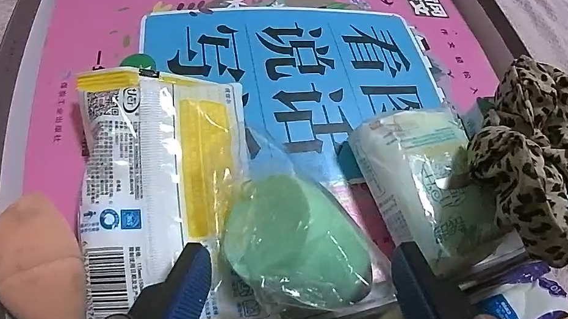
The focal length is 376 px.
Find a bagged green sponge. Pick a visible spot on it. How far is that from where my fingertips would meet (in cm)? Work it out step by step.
Where the fingertips would meet: pixel (303, 251), depth ≈ 13.1 cm
Bagged green sponge: pixel (290, 245), depth ≈ 11.4 cm
Forward = object depth − fingertip depth = 11.4 − 13.1 = -1.7 cm
Right of the fingertips ≈ -0.4 cm
Down from the fingertips ≈ -0.6 cm
Total distance = √(forward² + right² + down²) = √((-1.7)² + (-0.4)² + (-0.6)²) = 1.8 cm
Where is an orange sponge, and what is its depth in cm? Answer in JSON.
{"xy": [31, 263], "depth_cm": 9.1}
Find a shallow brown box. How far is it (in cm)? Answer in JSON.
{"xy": [22, 44], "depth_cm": 14.6}
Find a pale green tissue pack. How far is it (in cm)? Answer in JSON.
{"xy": [405, 165], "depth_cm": 15.3}
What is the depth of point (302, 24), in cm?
21.2
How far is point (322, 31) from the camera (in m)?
0.214
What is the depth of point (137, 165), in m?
0.137
